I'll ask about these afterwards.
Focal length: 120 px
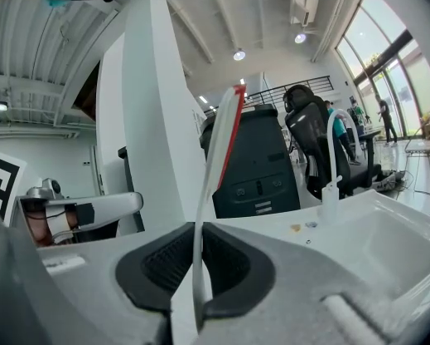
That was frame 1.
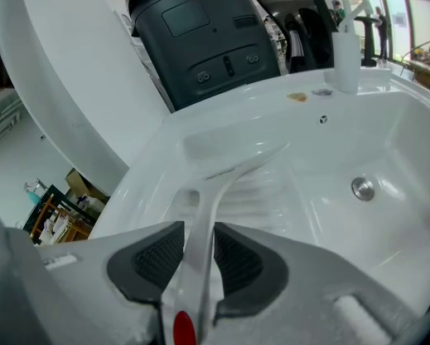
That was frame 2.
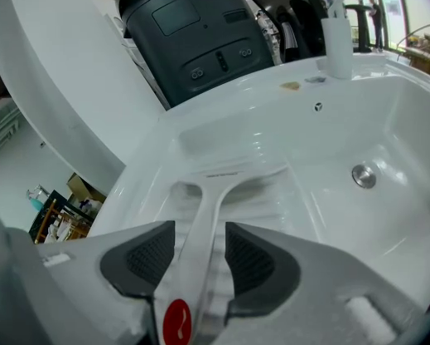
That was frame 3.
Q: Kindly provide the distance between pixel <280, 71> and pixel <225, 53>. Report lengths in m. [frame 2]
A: 0.321 metres.
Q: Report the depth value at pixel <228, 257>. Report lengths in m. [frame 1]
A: 0.076 metres.
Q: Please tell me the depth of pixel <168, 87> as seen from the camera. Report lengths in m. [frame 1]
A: 0.368 metres.
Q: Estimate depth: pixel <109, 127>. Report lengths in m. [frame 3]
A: 0.162 metres.
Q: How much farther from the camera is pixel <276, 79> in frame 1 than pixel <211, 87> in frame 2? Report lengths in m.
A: 4.249 metres.
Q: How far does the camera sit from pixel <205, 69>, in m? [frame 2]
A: 0.397 metres.
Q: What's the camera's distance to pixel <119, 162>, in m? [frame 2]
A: 0.184 metres.
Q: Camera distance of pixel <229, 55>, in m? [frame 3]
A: 0.379 metres.
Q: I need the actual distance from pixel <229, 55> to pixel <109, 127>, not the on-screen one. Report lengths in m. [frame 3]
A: 0.514 metres.
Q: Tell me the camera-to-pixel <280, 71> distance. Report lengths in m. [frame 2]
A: 0.486 metres.
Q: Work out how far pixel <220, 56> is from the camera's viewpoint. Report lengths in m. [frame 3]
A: 0.374 metres.
